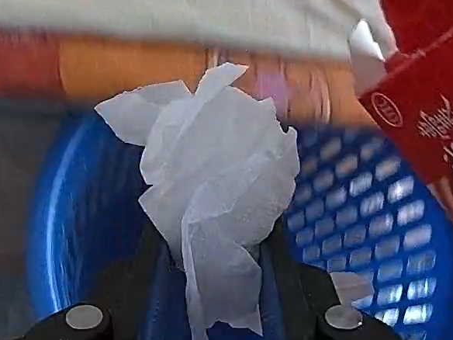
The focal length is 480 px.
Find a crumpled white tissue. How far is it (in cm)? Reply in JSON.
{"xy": [209, 182], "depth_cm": 9.7}
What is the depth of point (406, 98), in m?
0.12
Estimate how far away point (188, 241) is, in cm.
9.0
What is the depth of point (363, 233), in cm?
34.3
